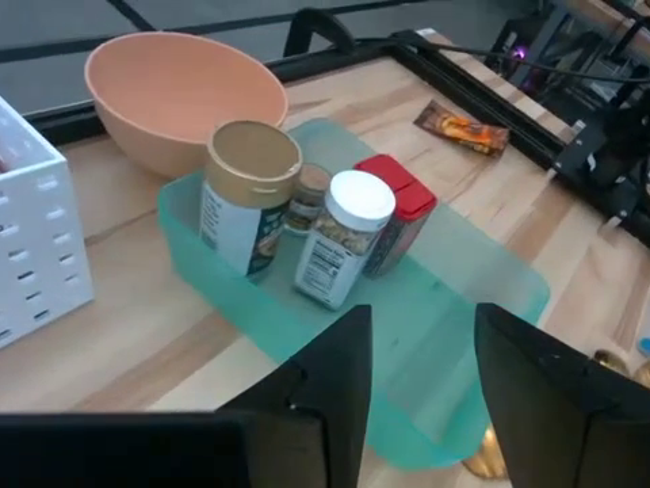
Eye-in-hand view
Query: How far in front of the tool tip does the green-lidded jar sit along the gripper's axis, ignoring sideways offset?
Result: I can't spot any green-lidded jar.
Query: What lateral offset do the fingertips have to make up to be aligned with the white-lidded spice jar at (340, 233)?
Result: Left: 4.3cm.
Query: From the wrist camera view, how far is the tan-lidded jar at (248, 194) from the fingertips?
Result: Roughly 18.6cm.
